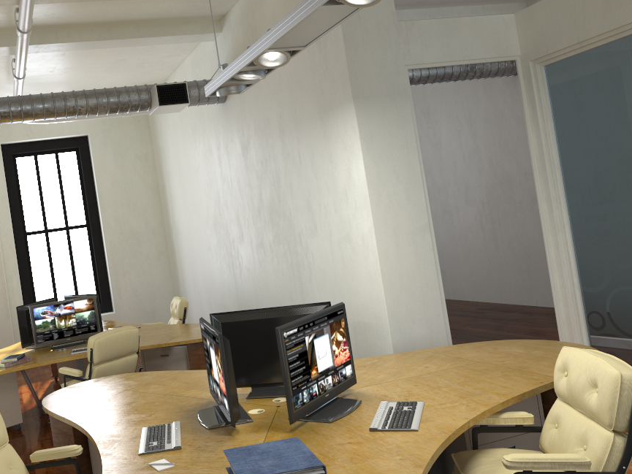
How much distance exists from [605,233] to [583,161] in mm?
632

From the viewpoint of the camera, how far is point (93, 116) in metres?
10.3

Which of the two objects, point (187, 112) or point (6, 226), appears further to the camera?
point (6, 226)

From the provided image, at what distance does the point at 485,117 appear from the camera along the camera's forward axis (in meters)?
11.2

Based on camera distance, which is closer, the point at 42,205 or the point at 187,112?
the point at 187,112

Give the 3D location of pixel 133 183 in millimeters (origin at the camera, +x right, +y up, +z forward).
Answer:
(-3323, 986, 11587)

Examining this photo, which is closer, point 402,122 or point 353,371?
point 353,371

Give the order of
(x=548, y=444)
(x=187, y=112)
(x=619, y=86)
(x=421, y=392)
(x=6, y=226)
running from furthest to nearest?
1. (x=6, y=226)
2. (x=187, y=112)
3. (x=619, y=86)
4. (x=421, y=392)
5. (x=548, y=444)

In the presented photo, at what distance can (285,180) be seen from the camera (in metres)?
7.05

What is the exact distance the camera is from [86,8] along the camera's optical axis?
6.60 metres

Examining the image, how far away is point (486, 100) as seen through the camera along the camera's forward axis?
36.5 feet

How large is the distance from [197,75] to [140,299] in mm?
4552

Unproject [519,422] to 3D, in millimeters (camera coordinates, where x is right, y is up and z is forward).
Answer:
(1014, -952, 3685)

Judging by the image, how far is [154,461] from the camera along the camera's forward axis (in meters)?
3.18

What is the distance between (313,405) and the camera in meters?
3.64

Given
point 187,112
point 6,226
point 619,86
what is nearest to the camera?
point 619,86

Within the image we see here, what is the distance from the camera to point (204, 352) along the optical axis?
4.17 metres

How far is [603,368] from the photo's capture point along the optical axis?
10.6 ft

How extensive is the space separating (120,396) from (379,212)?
104 inches

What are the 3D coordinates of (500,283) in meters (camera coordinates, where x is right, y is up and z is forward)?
(2.89, -0.75, 11.50)

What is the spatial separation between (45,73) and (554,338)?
7.41 metres

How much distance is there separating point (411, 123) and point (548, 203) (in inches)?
60.1

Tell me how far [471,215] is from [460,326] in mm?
2542
